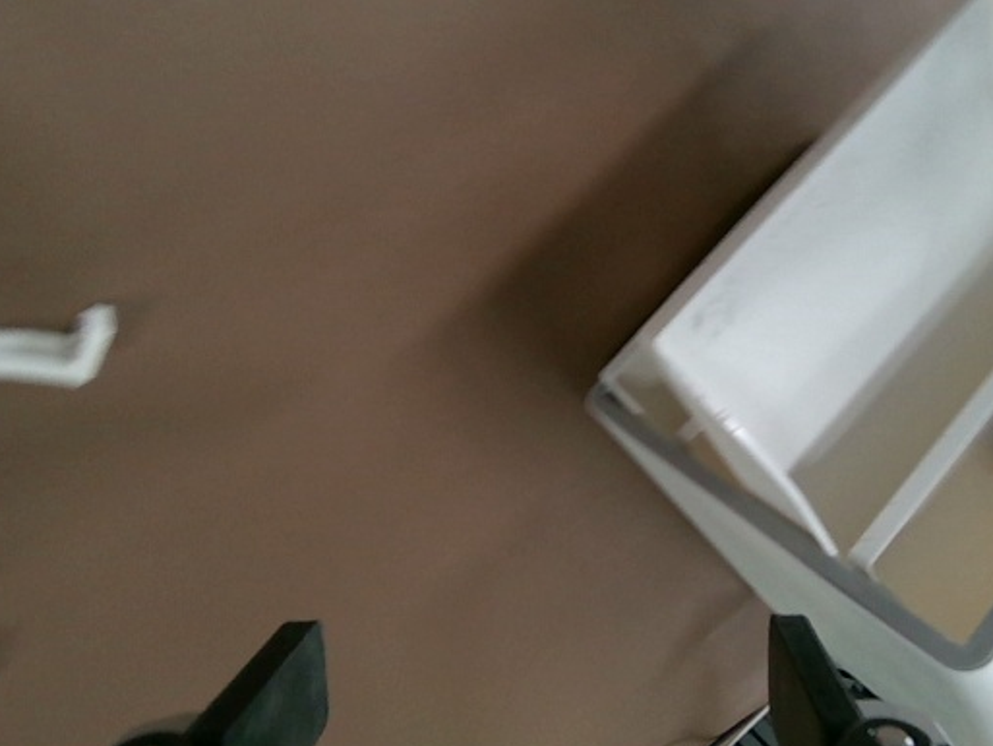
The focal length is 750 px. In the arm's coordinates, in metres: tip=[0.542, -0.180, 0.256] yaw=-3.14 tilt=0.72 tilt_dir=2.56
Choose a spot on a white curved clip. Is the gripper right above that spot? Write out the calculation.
White curved clip: at (31, 357)
Going straight down, the gripper lands at: (249, 285)
Offset right in the picture ≈ -0.089 m
Offset up in the picture ≈ -0.006 m
Picture right, in the arm's axes = (cos(yaw), sin(yaw)) = (cos(-3.14), sin(-3.14)) = (-1.000, -0.002)
Picture up, in the arm's axes = (-sin(yaw), cos(yaw)) = (0.002, -1.000)
Move = offset right * picture right + offset up * picture up = -0.089 * (-1.000, -0.002) + (-0.006) * (0.002, -1.000) = (0.089, 0.006) m
Goal = tip + move = (0.542, -0.180) + (0.089, 0.006) = (0.631, -0.174) m
Distance to move = sqrt(0.089^2 + 0.006^2) = 0.089 m
Lined up (within 0.02 m)? 0.089 >= 0.02, so no
